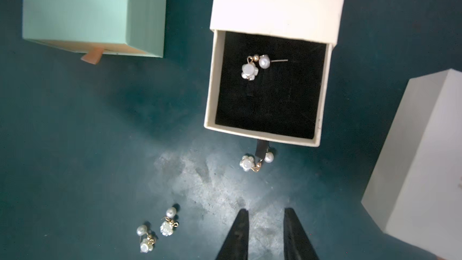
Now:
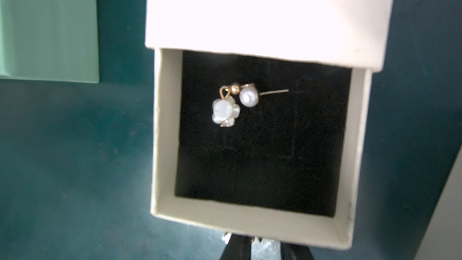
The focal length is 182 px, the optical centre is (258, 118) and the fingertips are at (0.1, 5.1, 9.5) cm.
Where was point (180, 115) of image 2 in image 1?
[221, 74]
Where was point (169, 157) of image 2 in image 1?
[214, 98]
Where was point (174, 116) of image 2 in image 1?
[219, 73]
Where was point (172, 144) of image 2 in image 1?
[216, 91]
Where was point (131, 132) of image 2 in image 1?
[181, 91]
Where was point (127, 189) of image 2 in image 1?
[176, 131]
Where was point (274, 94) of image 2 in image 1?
[279, 62]
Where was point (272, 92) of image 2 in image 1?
[278, 60]
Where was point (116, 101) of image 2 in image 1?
[173, 70]
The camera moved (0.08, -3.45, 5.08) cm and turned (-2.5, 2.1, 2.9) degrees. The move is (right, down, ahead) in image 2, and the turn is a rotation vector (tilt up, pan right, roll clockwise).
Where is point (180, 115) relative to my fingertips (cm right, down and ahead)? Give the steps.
In image 1: (221, 74)
Lens distortion: small, but non-square pixels can throw off triangulation
Depth ≈ 8.6 cm
Right of the camera = (x - centre x) * depth / focal length = (180 - 258) * 8.6 / 182 = -3.7 cm
Down from the camera = (y - centre y) * depth / focal length = (115 - 118) * 8.6 / 182 = -0.1 cm
From the fingertips = (right, down, depth) - fingertips = (-3.7, -0.1, 8.6) - (0.1, 5.1, 9.5) = (-3.8, -5.2, -0.9) cm
Between the fingers? no
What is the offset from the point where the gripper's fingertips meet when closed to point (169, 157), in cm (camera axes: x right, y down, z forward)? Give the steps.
In image 1: (214, 98)
Lens distortion: small
Corrected for the turn = (214, 98) rotated by (2.5, -2.1, -2.9) degrees = (205, 92)
Disparity in y = 92 - 157 = -65 px
Pixels from centre = 92 - 118 = -26 px
Depth = (focal length * move down - pixels from centre * move ahead) / disparity = (182 * (-3.45) - (-26) * 5.08) / (-65) = (-627.9 - (-132.08)) / (-65) = -495.82 / (-65) = 7.6 cm
Right of the camera ≈ -3.8 cm
Down from the camera ≈ 1.5 cm
From the fingertips = (right, down, depth) - fingertips = (-3.8, 1.5, 7.6) - (0.1, 5.1, 9.5) = (-3.9, -3.6, -1.9) cm
Between the fingers? no
